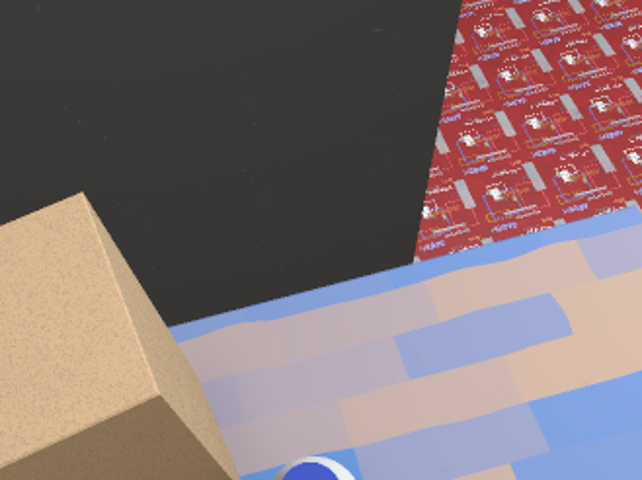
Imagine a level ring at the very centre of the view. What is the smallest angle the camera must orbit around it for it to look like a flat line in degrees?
roughly 58°
